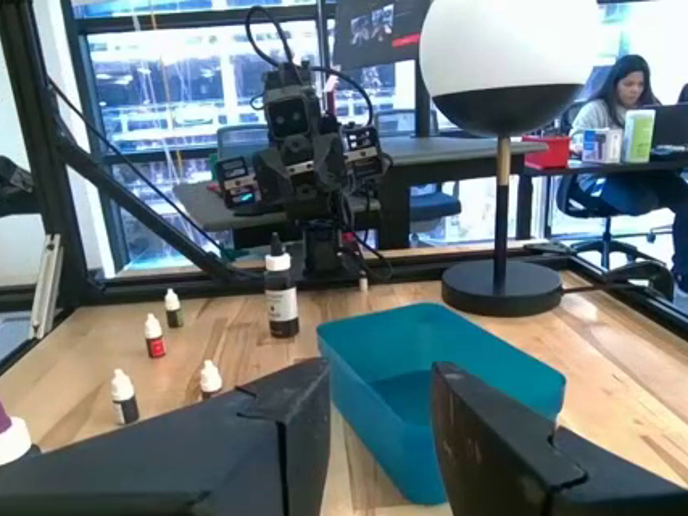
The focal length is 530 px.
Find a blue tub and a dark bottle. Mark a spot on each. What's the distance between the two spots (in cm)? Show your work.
Blue tub: at (382, 347), depth ≈ 48.4 cm
Dark bottle: at (282, 295), depth ≈ 59.0 cm
Gap across the image ≈ 11.3 cm
Depth gap = 59.0 − 48.4 = 10.6 cm
Straight-line distance = √(gap across the image² + depth gap²) = √(11.3² + 10.6²) = 15.5 cm
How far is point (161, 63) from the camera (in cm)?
326.8
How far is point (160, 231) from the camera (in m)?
0.72
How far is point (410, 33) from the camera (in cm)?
130.3
